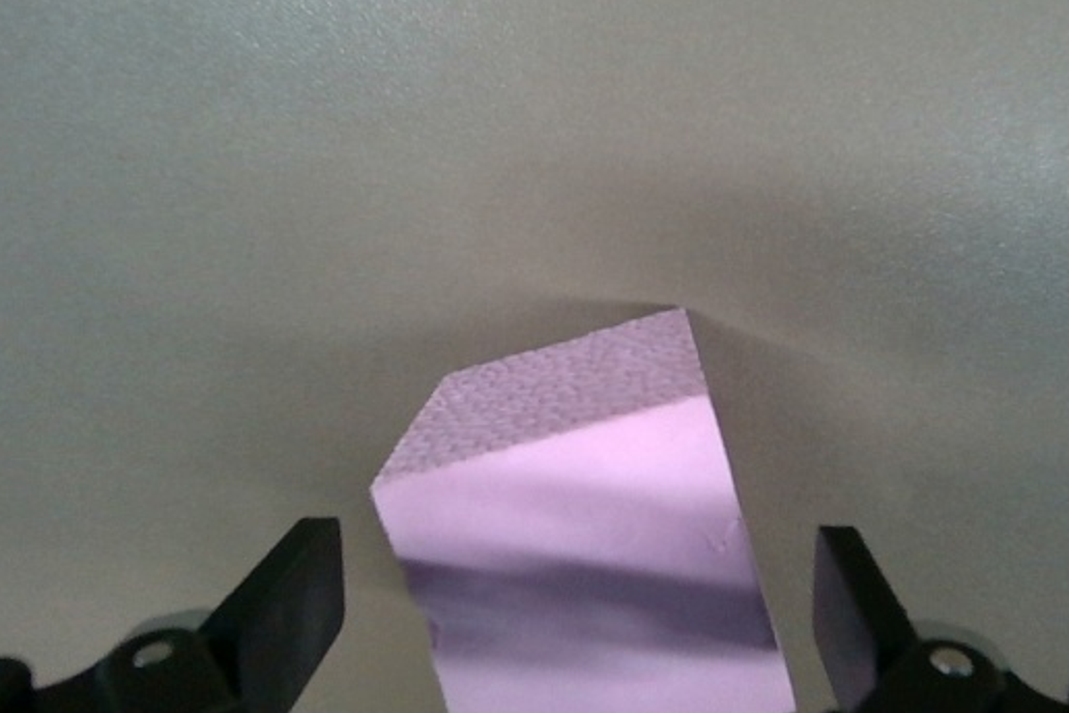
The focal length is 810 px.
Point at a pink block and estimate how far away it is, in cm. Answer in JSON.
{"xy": [556, 502], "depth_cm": 13.4}
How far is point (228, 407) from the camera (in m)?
0.195
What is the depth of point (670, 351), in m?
0.159
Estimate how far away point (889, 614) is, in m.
0.117
